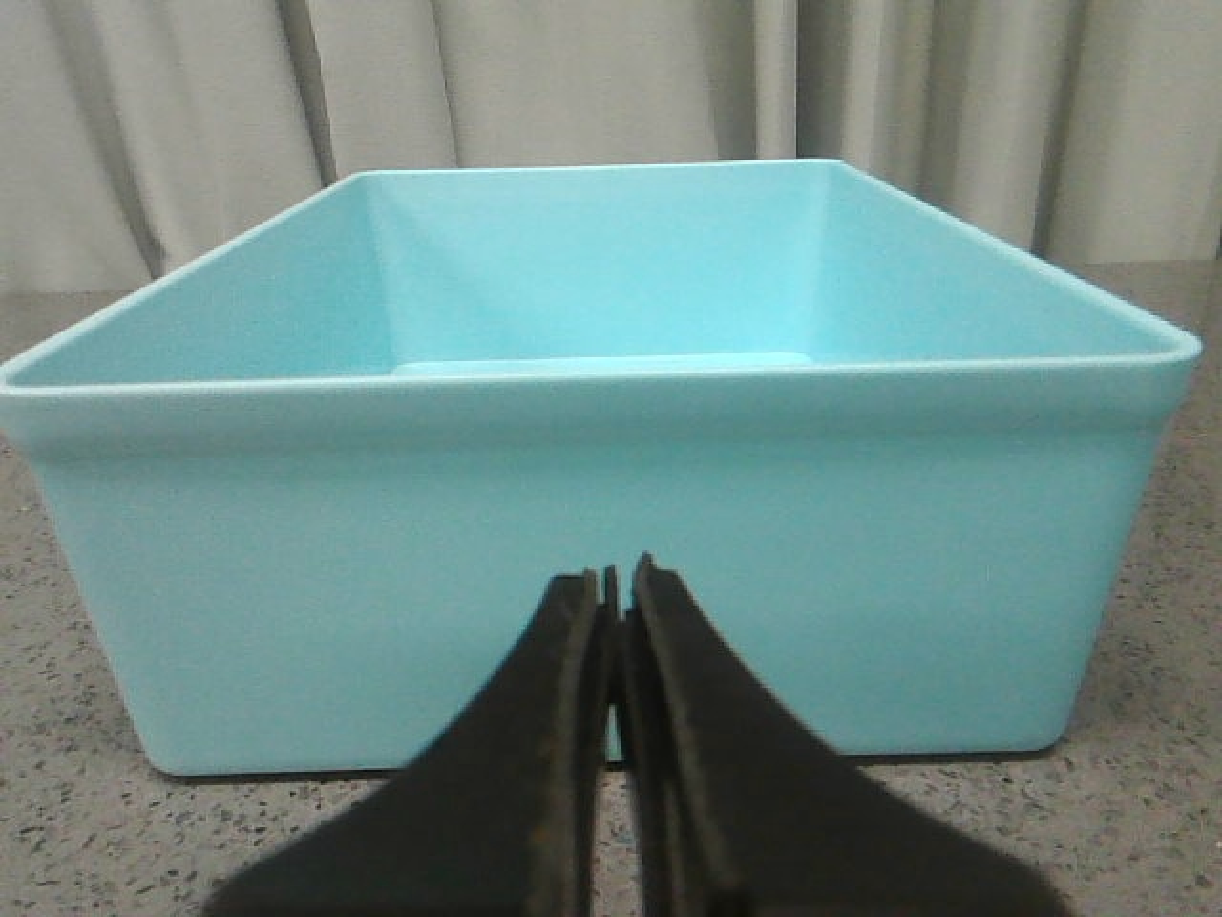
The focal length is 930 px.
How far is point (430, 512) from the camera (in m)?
0.188
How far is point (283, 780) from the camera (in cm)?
22.2
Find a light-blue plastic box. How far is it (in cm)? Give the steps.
Position in the image: (325, 457)
Edges: (40, 480), (1153, 447)
Size in pixels = sqrt((1153 - 40)^2 + (480 - 447)^2) = 1113 px
Actual size: about 21.7 cm
Depth = focal length * actual size / size in pixels = 930 * 21.7 / 1113 = 18.1 cm
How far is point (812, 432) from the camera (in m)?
0.180
